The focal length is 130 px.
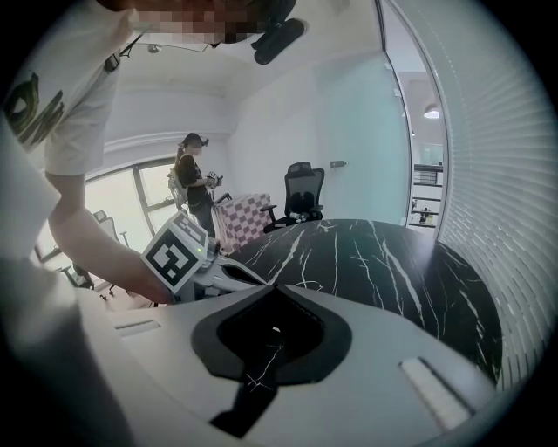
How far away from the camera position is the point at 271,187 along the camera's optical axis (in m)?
2.203

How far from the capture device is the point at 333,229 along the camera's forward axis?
540mm

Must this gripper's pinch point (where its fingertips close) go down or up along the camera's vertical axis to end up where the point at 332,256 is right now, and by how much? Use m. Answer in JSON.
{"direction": "down", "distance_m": 0.054}

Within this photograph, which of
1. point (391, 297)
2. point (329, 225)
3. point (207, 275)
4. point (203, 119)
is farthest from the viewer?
point (203, 119)

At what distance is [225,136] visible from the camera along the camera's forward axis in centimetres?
243.6

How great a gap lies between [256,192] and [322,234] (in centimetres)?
213.3

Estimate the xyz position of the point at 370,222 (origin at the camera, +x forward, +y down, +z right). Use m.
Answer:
(0.534, 0.006, 0.422)

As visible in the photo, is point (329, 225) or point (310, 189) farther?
point (310, 189)

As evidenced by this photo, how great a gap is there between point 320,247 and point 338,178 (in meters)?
1.359

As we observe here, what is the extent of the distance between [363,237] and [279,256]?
311 millimetres

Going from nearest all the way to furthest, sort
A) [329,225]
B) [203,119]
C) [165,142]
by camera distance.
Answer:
[329,225]
[165,142]
[203,119]

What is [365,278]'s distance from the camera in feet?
0.885

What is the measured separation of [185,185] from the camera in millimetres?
1203

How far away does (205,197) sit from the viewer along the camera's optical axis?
4.472 ft

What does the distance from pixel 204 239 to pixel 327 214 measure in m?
1.754

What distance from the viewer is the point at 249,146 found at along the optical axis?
2206 mm

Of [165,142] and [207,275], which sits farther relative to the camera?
[165,142]

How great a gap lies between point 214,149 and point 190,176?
1.712m

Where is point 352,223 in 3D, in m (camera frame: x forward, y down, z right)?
(0.554, 0.013, 0.339)

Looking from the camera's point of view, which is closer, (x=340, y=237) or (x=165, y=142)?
(x=340, y=237)

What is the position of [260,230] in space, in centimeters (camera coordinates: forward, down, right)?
(160.5, 12.2, -21.9)

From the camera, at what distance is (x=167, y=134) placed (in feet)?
5.034

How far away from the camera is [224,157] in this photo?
2.660 m

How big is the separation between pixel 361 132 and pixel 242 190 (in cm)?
231.8

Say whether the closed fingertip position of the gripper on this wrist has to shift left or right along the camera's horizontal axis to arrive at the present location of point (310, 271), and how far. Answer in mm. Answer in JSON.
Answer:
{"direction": "right", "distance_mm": 95}

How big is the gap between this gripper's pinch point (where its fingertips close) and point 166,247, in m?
0.126

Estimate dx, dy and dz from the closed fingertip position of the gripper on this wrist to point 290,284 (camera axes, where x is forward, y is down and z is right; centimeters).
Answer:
(20.0, 10.3, 3.8)
